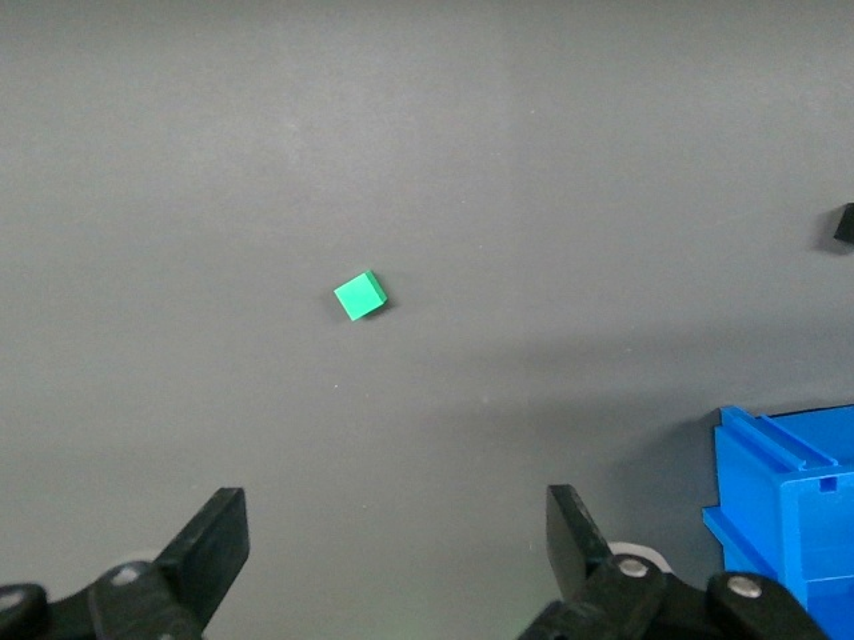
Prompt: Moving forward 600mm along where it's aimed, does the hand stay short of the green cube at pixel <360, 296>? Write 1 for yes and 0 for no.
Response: 0

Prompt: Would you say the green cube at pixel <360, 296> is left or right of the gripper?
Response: left

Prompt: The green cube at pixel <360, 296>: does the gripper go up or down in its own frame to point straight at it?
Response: up

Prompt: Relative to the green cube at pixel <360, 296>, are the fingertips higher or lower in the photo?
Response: lower

